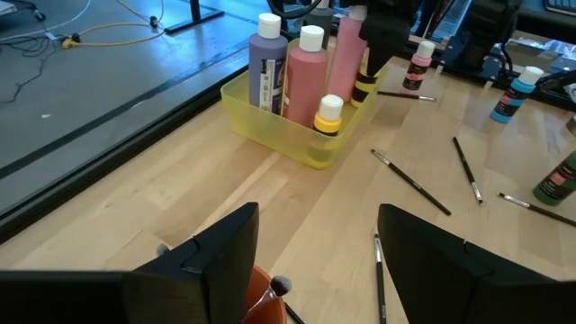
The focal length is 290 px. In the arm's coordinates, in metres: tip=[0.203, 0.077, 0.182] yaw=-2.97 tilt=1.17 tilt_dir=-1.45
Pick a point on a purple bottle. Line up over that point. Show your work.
Purple bottle: at (266, 61)
Spot straight below the gripper: (295, 289)
Error right in the picture ≈ -0.033 m
Error up in the picture ≈ 0.290 m
Picture right, in the arm's axes = (cos(yaw), sin(yaw)) = (cos(-2.97), sin(-2.97)) = (-0.985, -0.171)
Picture up, in the arm's axes = (-sin(yaw), cos(yaw)) = (0.171, -0.985)
Move = error right × picture right + error up × picture up = -0.033 × (-0.985, -0.171) + 0.290 × (0.171, -0.985) = (0.082, -0.280) m
Goal = tip + move = (0.203, 0.077) + (0.082, -0.280) = (0.285, -0.203) m
Distance to move = √(0.082² + (-0.280)²) = 0.292 m
Lined up before the move (within 0.02 m)? 0.292 ≥ 0.02, so no
